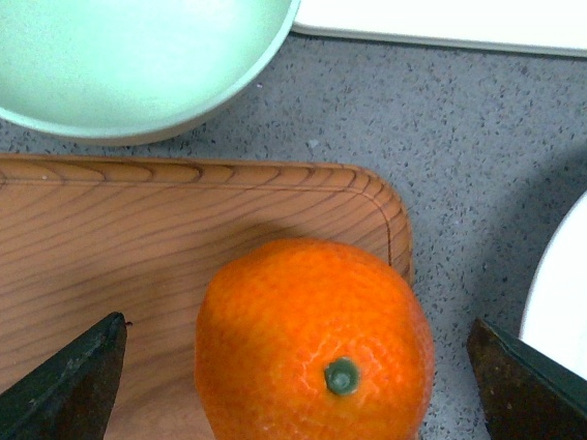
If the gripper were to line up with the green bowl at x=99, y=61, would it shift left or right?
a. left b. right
a
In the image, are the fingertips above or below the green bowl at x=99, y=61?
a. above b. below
b
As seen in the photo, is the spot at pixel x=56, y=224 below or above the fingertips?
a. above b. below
a
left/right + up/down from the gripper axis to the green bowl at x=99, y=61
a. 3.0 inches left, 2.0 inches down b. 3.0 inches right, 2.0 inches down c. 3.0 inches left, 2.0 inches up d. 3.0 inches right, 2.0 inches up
c
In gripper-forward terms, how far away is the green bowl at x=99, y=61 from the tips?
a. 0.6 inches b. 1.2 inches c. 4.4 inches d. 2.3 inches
c
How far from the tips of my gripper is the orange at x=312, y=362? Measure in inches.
0.3 inches
